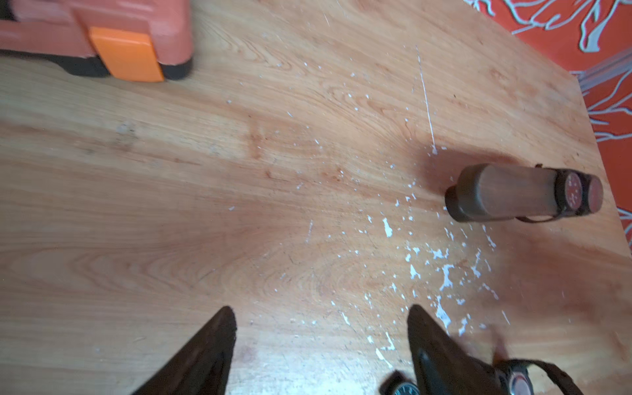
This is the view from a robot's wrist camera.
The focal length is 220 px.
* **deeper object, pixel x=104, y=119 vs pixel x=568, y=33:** Pixel x=568, y=33
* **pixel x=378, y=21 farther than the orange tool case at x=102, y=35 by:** 0.13 metres
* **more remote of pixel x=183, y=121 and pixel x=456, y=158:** Pixel x=456, y=158
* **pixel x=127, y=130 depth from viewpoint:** 0.14 metres
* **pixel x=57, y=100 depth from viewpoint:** 0.13 metres
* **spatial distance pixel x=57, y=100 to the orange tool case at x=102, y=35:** 0.04 metres
